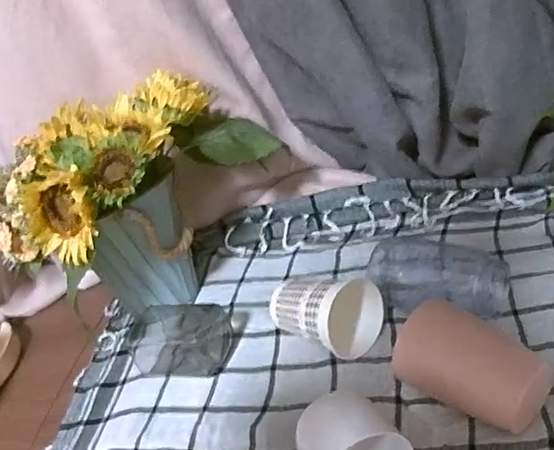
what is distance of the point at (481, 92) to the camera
0.512 meters from the camera.
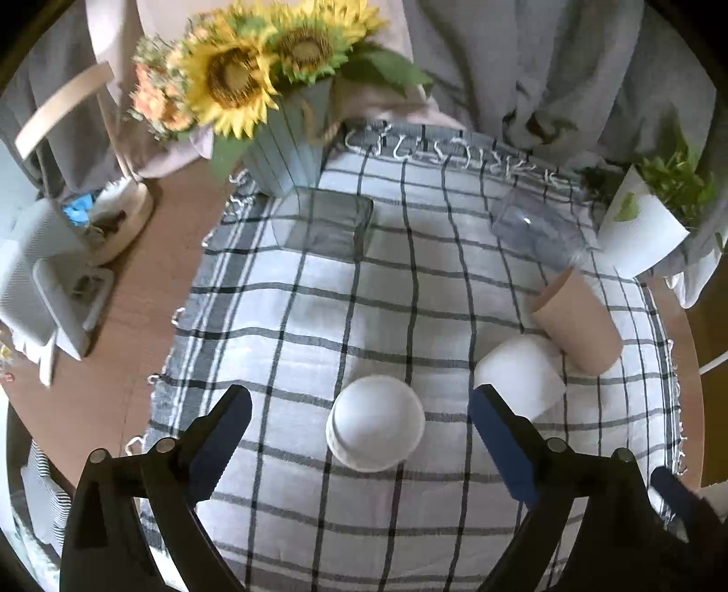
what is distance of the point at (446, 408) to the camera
0.224 meters from the camera.
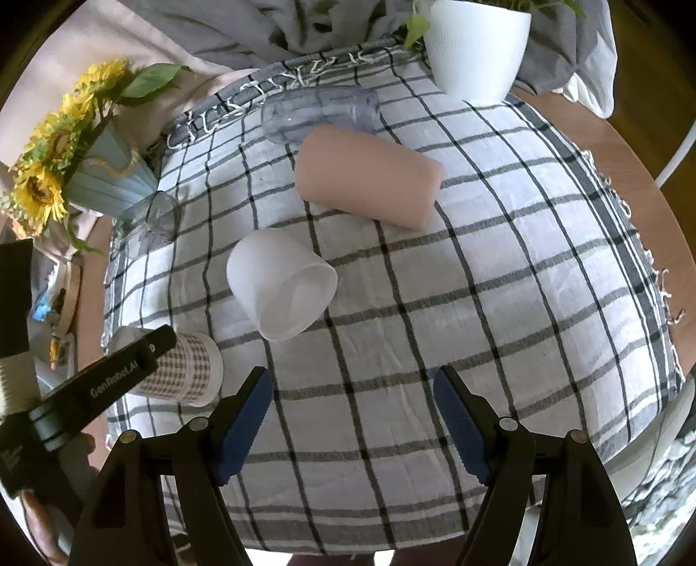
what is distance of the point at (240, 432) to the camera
0.076 meters from the camera.
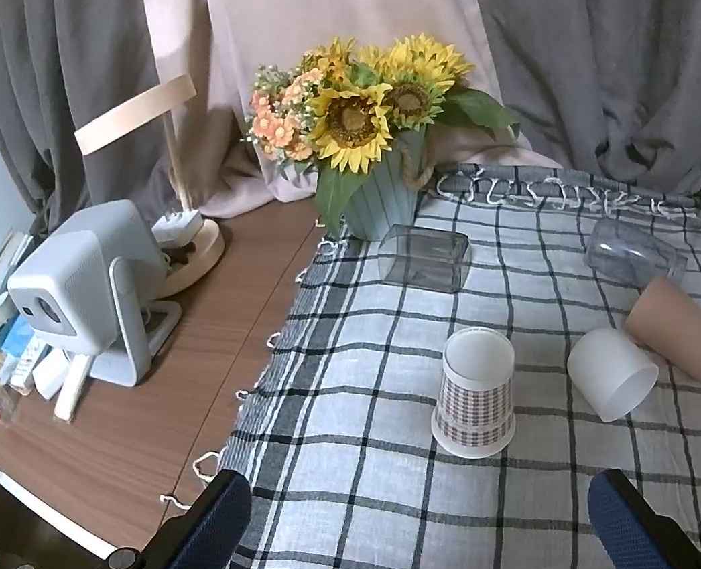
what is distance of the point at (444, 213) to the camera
0.594 meters from the camera.
